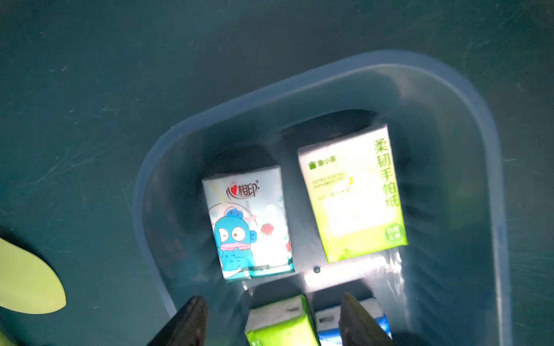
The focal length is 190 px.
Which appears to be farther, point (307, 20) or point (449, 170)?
point (307, 20)

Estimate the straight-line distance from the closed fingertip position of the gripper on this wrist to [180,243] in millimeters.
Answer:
65

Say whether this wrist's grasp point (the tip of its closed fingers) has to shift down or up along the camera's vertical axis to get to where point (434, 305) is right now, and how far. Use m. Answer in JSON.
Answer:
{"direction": "down", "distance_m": 0.027}

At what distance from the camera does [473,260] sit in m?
0.092

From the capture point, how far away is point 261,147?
5.82 inches

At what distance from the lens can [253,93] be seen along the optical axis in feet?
0.283

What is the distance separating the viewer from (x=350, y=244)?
0.429 ft

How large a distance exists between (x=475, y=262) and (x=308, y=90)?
4.31 inches

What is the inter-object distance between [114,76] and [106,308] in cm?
20.7

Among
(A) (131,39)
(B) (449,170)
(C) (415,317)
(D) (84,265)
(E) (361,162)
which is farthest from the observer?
(D) (84,265)

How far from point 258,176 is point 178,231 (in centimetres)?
5.9

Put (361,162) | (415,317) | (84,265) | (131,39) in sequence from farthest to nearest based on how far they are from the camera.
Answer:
(84,265)
(415,317)
(131,39)
(361,162)

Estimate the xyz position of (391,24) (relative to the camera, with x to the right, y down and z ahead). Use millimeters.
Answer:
(76, -97, 124)

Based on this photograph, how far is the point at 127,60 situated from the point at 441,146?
0.675 feet

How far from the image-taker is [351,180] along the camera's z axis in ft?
0.402

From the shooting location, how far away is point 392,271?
0.158m

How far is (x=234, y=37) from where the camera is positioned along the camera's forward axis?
134 millimetres

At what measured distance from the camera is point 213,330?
135 millimetres

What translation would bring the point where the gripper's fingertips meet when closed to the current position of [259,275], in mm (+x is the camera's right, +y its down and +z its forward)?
(-10, 11, 47)

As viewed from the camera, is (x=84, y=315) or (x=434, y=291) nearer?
(x=434, y=291)

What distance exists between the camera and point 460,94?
0.236ft

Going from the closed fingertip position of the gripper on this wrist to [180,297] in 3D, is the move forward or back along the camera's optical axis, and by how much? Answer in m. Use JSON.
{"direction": "forward", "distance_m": 0.018}

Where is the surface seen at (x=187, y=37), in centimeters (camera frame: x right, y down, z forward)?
(-6.0, -9.8, 13.6)

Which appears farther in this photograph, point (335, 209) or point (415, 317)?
point (415, 317)

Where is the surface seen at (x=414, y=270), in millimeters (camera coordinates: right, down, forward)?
(107, 59, 146)

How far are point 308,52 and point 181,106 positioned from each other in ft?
0.325

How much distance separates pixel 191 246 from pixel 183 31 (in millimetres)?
140
